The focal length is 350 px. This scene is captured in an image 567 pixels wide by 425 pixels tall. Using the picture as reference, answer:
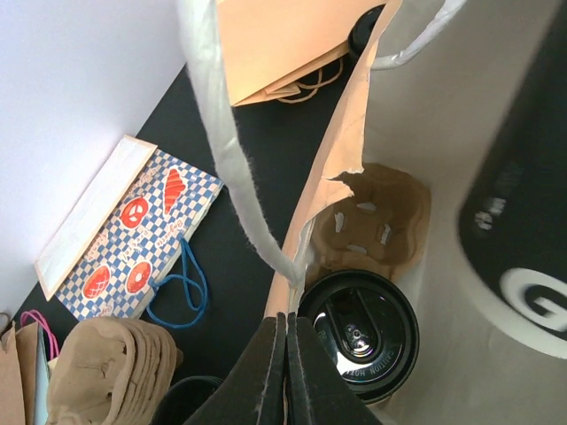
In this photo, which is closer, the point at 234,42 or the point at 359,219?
the point at 359,219

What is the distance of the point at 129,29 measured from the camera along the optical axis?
581 millimetres

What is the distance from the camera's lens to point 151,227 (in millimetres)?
509

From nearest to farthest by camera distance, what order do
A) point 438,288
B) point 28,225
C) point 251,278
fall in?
point 438,288 < point 251,278 < point 28,225

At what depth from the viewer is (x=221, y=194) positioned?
49.1 cm

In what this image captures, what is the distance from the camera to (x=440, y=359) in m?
0.301

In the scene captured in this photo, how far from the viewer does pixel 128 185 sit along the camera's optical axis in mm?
526

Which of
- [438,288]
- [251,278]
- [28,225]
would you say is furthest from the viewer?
[28,225]

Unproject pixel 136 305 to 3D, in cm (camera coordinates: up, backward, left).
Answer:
(-11.9, -45.4, 19.4)

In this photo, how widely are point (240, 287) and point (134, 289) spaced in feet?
0.529

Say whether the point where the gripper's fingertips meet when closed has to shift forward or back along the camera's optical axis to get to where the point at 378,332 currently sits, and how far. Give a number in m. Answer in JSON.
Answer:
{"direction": "forward", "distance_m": 0.139}

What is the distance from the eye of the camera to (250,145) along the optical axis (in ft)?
1.655

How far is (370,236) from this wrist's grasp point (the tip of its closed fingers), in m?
0.247

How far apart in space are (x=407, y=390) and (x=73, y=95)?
0.616 m

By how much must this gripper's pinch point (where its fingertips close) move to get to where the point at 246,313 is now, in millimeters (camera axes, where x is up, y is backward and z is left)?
(-82, -309, 45)

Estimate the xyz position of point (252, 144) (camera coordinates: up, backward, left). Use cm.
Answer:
(10.1, -50.4, 4.7)

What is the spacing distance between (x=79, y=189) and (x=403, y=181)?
0.555 m

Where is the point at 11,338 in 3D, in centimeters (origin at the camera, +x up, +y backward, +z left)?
(-16.6, -45.9, 36.4)

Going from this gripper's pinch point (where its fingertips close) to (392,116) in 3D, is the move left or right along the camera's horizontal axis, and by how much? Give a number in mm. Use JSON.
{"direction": "right", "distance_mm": 74}

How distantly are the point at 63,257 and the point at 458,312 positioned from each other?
0.551 m

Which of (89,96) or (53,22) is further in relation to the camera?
(89,96)

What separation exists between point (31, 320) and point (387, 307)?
0.542 m

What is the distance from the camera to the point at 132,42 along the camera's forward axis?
0.590 meters

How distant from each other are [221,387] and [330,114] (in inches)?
17.53

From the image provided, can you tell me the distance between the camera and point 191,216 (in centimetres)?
47.7

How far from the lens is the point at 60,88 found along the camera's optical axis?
531 mm

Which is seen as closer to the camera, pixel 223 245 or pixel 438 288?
pixel 438 288
